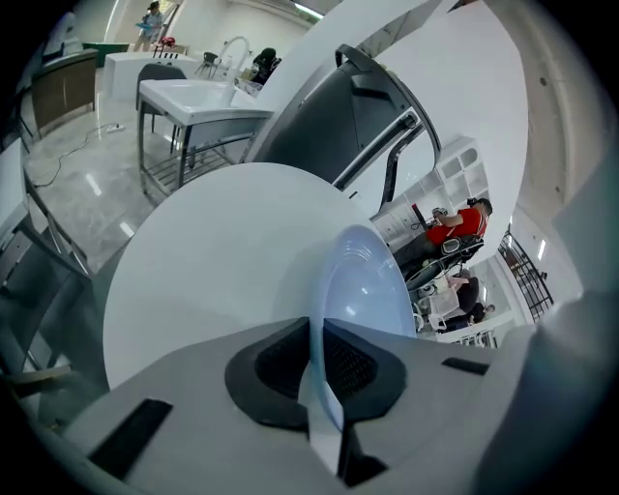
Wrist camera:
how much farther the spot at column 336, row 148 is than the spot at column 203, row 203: 43.1 centimeters
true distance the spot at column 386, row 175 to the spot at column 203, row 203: 71.0 centimeters
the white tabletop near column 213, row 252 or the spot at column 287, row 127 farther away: the spot at column 287, row 127
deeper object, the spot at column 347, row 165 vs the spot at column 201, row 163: the spot at column 201, row 163
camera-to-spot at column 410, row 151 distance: 48.6 centimeters
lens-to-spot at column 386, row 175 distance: 58.3 centimeters
